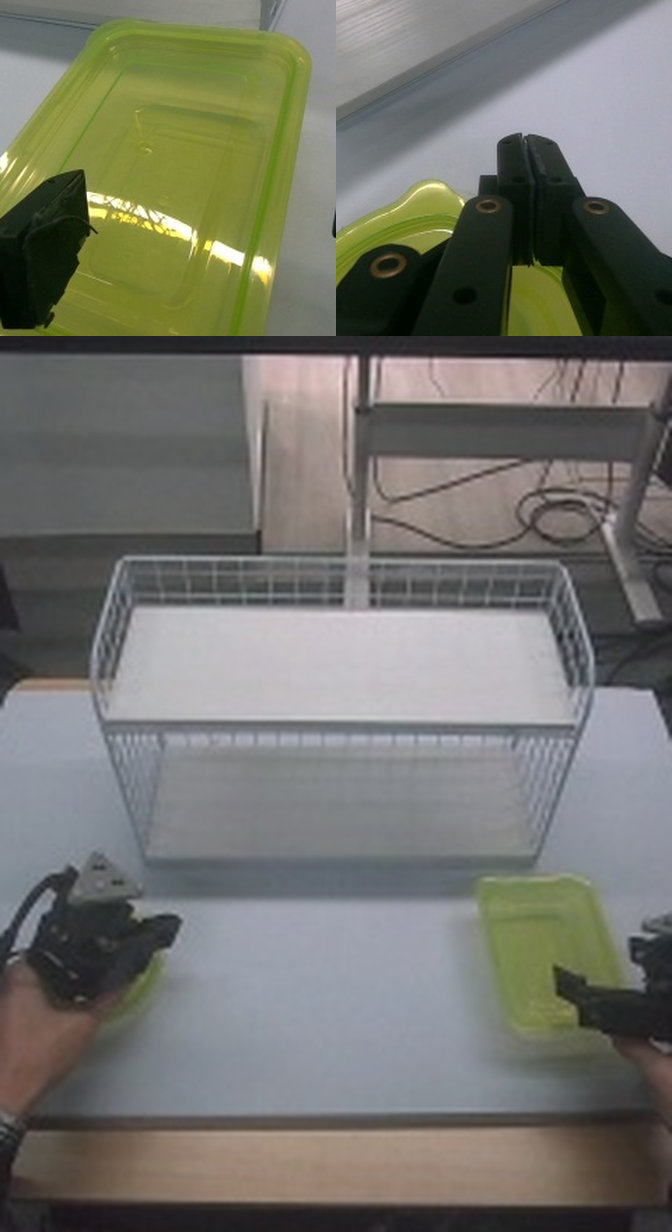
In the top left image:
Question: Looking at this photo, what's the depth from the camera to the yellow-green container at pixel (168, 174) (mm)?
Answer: 173 millimetres

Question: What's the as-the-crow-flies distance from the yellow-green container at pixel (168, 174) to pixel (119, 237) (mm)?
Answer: 43 millimetres

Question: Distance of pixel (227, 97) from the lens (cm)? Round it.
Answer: 19 centimetres

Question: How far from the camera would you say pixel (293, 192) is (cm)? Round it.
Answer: 16 centimetres

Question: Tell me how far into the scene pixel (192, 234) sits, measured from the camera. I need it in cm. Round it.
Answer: 15 centimetres

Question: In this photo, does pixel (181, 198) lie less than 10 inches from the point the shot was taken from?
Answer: Yes

